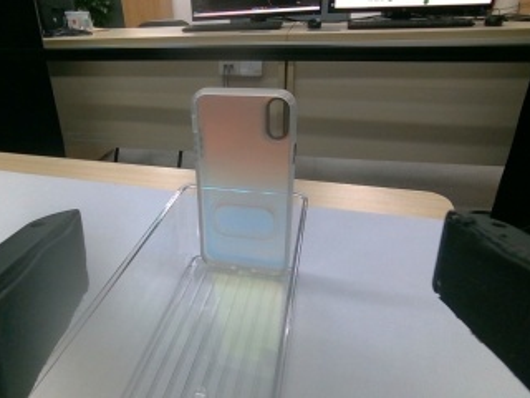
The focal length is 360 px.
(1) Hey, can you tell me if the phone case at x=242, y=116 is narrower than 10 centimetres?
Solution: yes
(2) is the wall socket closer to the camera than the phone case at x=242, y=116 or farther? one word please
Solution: farther
